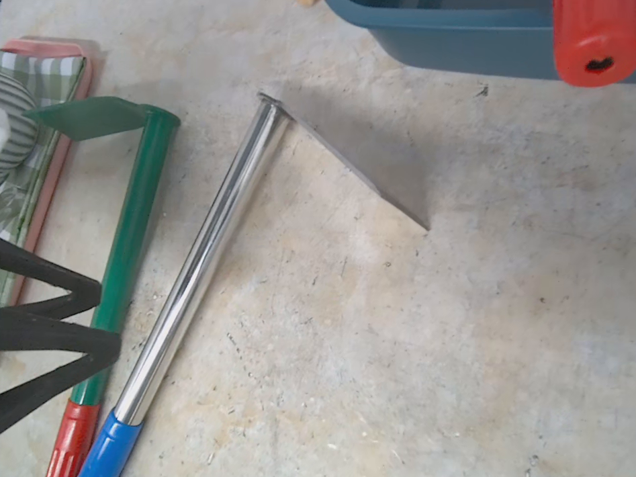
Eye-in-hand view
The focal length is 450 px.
(1) Estimate the camera's range to the surface at (187, 99). [metres]
Solution: 0.38
(2) So how far is the surface at (236, 207) from the surface at (459, 0), in metres?
Solution: 0.18
(3) Please tell me the depth of the surface at (459, 0) as seen from the camera. [metres]
Solution: 0.27
(4) Which is closer: the surface at (449, 296), the surface at (236, 207)?
Solution: surface at (449, 296)
(5) Along the viewing direction, how far away is the surface at (54, 387), in metres?
Solution: 0.21
(6) Say the depth of the surface at (365, 361). [metres]
Solution: 0.26
(7) Distance of the surface at (53, 329) from camera < 0.3 m? True or false?
Solution: true
